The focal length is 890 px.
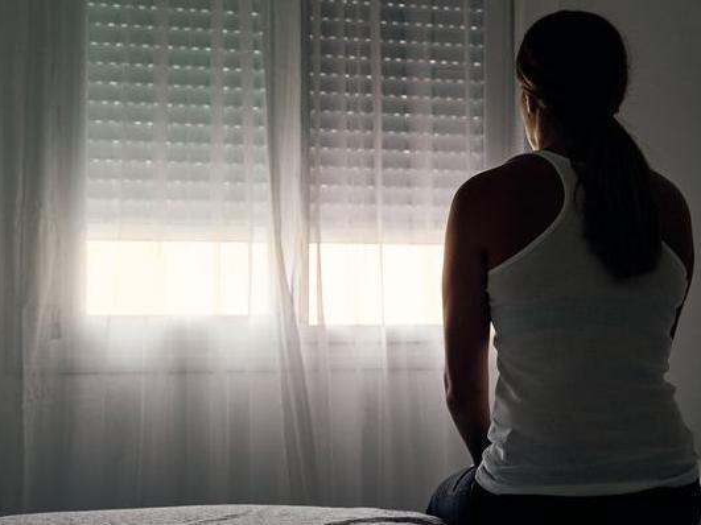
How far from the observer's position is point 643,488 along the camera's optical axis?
1.01 metres

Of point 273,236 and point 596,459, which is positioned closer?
point 596,459

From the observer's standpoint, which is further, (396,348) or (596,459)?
(396,348)

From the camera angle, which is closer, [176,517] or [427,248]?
[176,517]

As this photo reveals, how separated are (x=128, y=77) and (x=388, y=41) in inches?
27.7

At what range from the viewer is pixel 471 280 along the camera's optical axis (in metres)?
1.11

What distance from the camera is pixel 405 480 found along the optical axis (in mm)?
2420

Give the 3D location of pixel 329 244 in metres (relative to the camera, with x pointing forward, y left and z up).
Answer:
(2.40, 0.06, 0.05)

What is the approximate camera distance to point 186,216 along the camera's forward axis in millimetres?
2335

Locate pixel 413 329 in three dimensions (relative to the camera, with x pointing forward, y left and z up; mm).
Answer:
(2433, -173, -182)

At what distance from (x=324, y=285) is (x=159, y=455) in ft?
2.01

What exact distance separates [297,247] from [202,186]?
295 millimetres

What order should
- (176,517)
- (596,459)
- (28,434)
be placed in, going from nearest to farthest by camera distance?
(596,459) → (176,517) → (28,434)

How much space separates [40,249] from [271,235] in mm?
575

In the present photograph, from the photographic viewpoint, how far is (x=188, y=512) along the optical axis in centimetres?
138

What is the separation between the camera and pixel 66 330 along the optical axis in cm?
228

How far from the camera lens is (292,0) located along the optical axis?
2363 mm

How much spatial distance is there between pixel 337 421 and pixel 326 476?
5.9 inches

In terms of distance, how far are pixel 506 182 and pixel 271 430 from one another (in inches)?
57.2

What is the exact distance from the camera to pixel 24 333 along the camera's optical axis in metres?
2.24

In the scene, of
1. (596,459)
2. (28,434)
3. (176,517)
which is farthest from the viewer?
(28,434)

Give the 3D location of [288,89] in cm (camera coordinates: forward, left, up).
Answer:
(236, 16, 46)

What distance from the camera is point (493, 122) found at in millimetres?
2502
